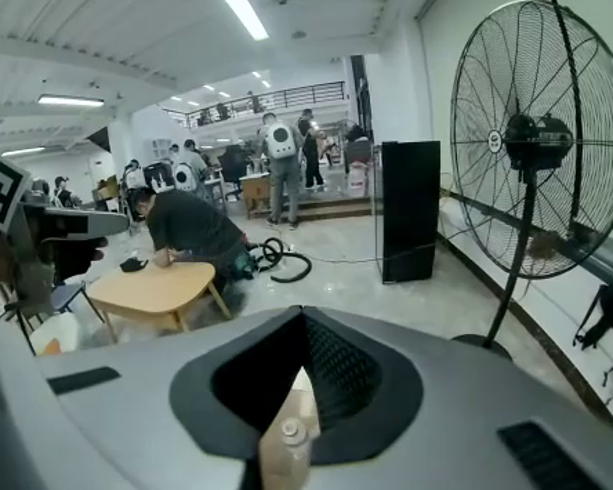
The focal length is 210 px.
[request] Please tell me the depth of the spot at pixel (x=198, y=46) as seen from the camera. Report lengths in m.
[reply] approximately 2.086 metres
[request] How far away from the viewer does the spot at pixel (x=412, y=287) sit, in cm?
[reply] approximately 162.2 centimetres
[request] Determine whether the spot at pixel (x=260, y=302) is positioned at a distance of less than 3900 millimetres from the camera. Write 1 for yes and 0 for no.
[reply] 1
